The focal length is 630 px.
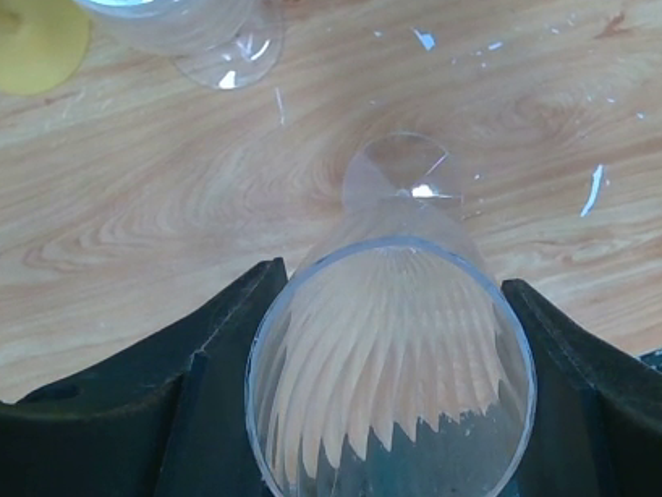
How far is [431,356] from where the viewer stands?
0.142 metres

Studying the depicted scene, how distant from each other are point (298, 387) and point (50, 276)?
29.5 centimetres

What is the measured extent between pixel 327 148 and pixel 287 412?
0.854ft

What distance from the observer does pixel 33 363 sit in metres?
0.390

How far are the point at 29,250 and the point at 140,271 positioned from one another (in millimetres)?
63

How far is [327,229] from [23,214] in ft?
0.569

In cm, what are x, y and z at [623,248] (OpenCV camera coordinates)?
(18.2, 0.0, 37.7)

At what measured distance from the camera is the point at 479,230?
377 millimetres

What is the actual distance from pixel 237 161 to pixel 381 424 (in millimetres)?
261

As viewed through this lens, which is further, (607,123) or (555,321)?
(607,123)

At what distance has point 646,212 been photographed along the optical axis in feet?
1.228

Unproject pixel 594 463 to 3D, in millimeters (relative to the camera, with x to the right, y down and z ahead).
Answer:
(33, 27, 76)

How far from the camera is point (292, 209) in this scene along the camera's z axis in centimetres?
37.6

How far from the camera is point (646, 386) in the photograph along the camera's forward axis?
0.268 feet

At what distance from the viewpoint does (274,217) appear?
377mm

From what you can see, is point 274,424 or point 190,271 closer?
point 274,424

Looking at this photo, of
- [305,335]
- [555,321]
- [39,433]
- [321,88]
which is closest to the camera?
[39,433]

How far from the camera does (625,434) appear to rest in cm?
6.7

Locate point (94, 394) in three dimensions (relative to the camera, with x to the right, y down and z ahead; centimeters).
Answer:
(-2.8, 1.7, 7.8)

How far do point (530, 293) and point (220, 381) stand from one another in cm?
6.5

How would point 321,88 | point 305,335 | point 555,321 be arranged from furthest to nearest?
point 321,88
point 305,335
point 555,321

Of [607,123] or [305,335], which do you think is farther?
[607,123]

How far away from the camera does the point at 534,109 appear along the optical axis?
367mm
